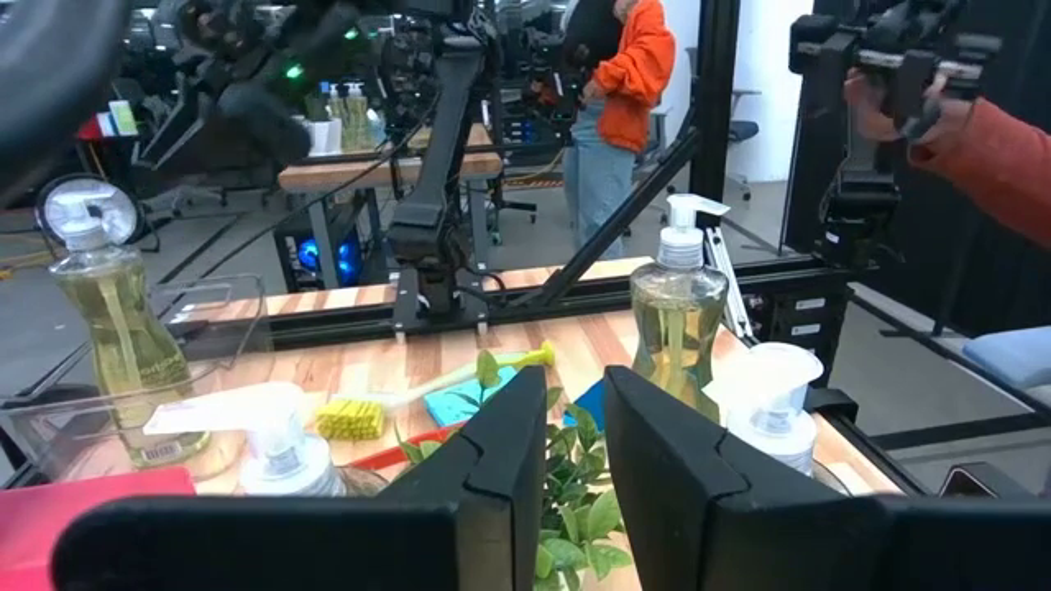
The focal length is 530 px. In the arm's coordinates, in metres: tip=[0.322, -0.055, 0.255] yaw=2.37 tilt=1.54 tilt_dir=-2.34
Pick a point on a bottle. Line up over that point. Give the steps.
Bottle: pixel (680, 288)
Spot straight below the gripper: below the picture
Gap right in the picture ~ 0.080 m
Gap up in the picture ~ 0.226 m
Picture right, in the arm's axes = (cos(yaw), sin(yaw)) = (cos(2.37), sin(2.37)) = (-0.717, 0.697)
Picture up, in the arm's axes = (-sin(yaw), cos(yaw)) = (-0.697, -0.717)
Move = gap right * picture right + gap up * picture up = 0.080 * (-0.717, 0.697) + 0.226 * (-0.697, -0.717) = (-0.215, -0.106) m
Target = tip + move = (0.322, -0.055) + (-0.215, -0.106) = (0.107, -0.161) m
Length of the move = sqrt((-0.215)**2 + (-0.106)**2) = 0.240 m
Lined up to begin with (within 0.02 m)? 0.240 >= 0.02, so no
